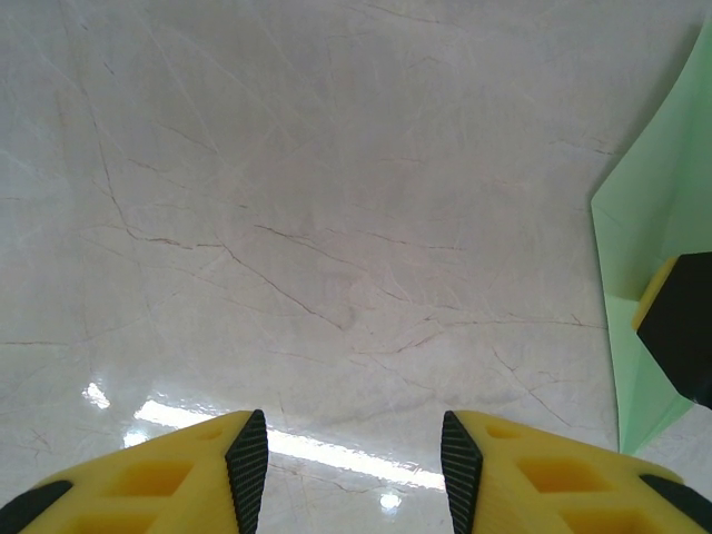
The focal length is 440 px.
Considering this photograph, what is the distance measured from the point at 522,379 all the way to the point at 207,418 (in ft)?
0.47

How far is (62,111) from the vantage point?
15.8cm

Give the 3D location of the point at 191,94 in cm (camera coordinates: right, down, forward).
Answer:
(-6.0, -6.6, 16.5)

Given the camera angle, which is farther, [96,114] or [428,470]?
[428,470]

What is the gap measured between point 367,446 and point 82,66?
0.19 m

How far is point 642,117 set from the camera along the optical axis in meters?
0.20

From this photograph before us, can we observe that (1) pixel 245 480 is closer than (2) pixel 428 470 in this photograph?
Yes

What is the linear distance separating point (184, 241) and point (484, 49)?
0.483 feet

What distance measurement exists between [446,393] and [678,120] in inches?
6.58

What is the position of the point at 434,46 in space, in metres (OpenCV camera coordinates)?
(0.035, -0.092, 0.179)

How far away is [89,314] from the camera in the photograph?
0.17 metres

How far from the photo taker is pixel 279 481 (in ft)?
0.62

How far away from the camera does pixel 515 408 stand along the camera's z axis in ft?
0.68

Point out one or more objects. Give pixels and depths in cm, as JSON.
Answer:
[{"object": "plane", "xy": [656, 234], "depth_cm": 20.8}]

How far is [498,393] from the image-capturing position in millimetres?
204

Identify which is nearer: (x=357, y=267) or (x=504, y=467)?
(x=504, y=467)

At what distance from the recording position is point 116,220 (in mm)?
166

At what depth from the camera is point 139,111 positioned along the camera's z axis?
6.41 inches
